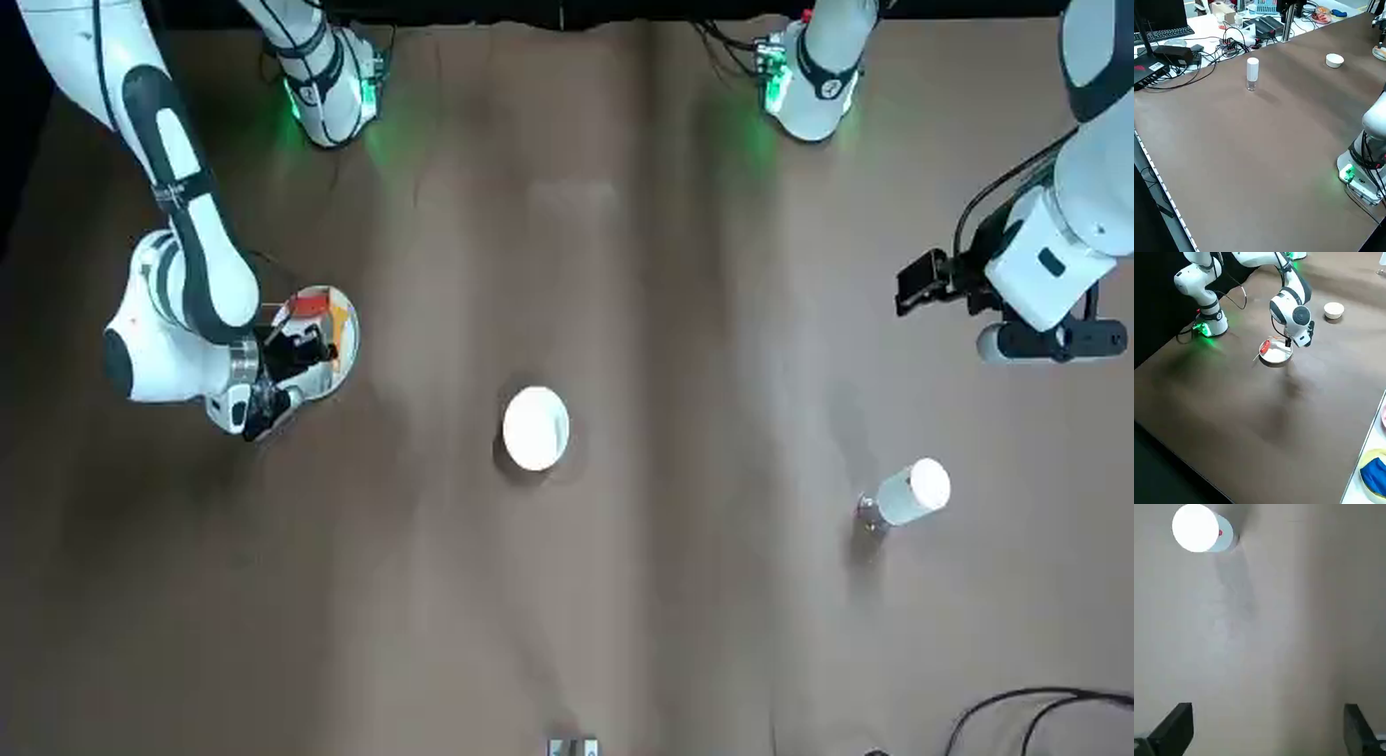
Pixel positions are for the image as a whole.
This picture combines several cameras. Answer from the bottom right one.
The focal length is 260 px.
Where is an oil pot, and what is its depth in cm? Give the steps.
Location: (1196, 526)
Opposite edges: (1191, 551), (1214, 512)
Apparent span = sqrt((1214 - 1191)^2 + (551 - 512)^2) = 45 px
Actual span: about 5.8 cm
Depth = focal length * actual span / apparent span = 260 * 5.8 / 45 = 33.5 cm
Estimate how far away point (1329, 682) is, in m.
0.589
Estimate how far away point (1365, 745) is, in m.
0.106
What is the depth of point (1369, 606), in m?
0.543
